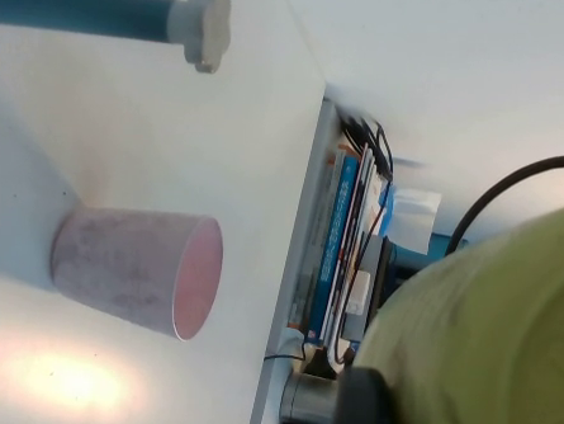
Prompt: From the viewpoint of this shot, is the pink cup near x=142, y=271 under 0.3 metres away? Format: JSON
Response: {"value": false}

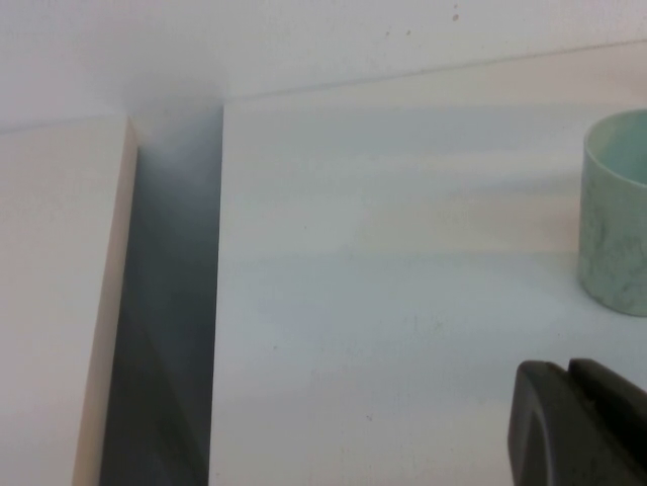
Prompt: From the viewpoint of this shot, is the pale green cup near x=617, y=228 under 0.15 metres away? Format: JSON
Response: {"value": false}

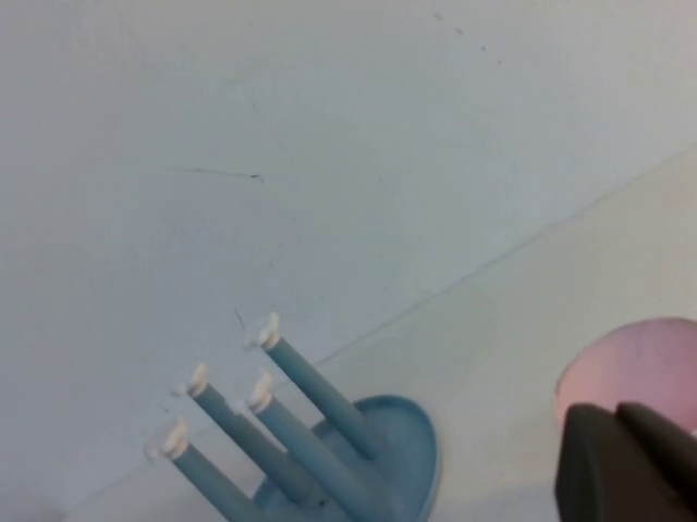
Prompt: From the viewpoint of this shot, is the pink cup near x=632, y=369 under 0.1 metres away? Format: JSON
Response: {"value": false}

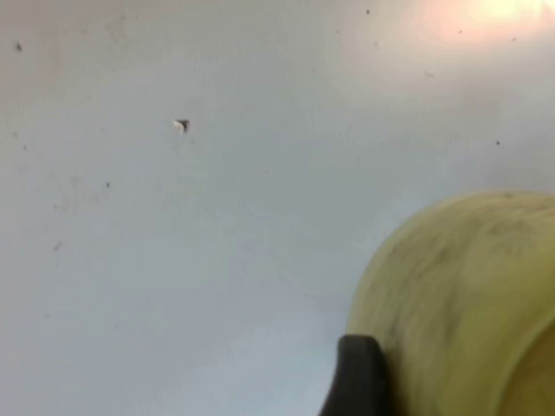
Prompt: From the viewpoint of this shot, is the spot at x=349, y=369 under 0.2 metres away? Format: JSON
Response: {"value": true}

